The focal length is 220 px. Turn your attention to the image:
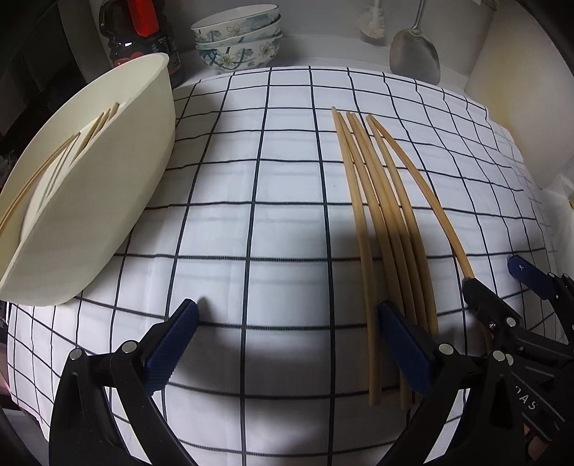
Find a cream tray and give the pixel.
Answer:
(90, 215)

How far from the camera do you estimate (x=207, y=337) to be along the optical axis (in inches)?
4.14

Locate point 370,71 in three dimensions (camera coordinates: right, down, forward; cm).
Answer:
(10.5, -21.1, 20.1)

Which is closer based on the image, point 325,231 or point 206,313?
point 206,313

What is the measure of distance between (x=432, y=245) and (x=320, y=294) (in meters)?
0.085

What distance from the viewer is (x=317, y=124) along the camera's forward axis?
0.177 meters

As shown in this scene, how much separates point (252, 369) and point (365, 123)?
8.53 inches

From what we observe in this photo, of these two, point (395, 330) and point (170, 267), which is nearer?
point (395, 330)

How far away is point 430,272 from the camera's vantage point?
11.9 centimetres

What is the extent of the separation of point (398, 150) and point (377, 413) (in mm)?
196

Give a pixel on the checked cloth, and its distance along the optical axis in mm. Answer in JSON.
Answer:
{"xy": [251, 180], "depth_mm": 149}

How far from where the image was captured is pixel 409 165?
0.511 feet

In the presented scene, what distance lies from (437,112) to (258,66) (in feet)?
0.772

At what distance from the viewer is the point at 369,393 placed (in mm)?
91

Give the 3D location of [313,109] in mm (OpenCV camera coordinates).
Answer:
(25, -127, 188)

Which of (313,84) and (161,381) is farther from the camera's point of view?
(313,84)

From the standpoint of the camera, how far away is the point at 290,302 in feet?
0.376

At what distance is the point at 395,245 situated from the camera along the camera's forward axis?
0.413 feet

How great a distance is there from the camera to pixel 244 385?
94 millimetres
